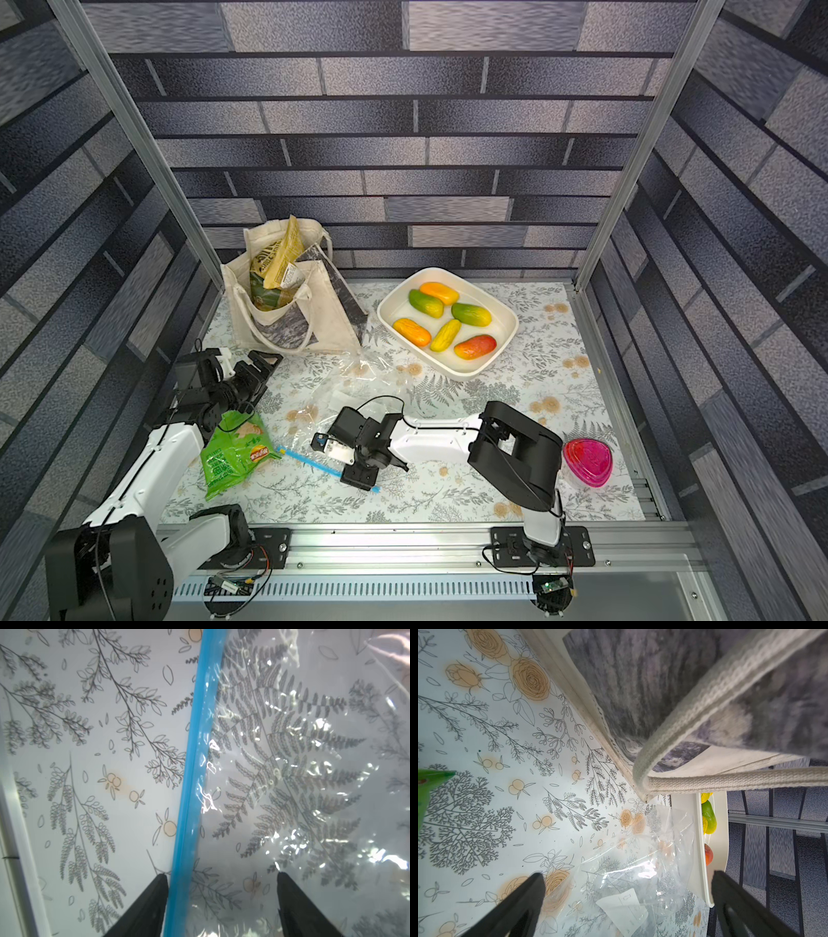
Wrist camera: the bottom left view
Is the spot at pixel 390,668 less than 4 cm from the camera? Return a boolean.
False
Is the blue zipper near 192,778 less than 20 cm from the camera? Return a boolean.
True
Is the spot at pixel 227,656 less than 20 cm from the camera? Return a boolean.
True
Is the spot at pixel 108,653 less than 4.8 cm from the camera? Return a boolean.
False
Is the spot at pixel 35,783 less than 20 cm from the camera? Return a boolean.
True
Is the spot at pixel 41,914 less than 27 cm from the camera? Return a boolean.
True
